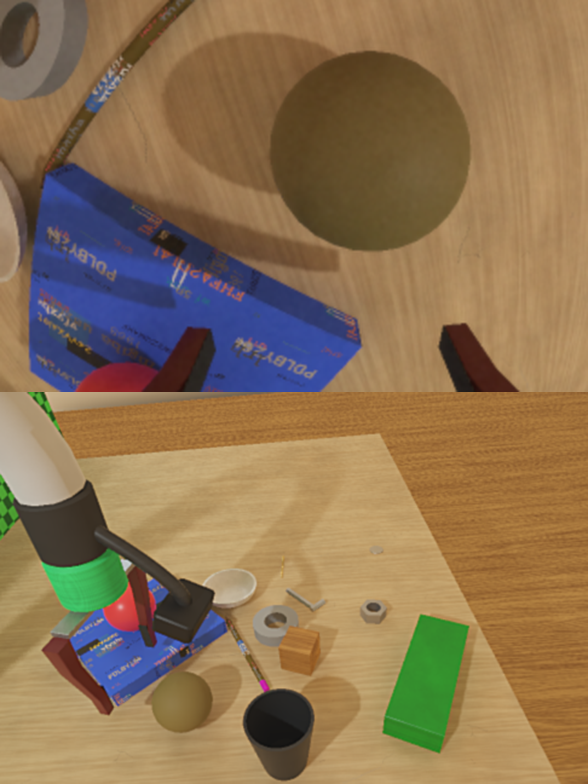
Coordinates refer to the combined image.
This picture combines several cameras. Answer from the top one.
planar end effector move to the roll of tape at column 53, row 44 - 0.118 m to the left; 0.123 m up
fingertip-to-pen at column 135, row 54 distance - 0.142 m
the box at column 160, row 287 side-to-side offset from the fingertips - 0.075 m to the left
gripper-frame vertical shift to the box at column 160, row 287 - 0.010 m up
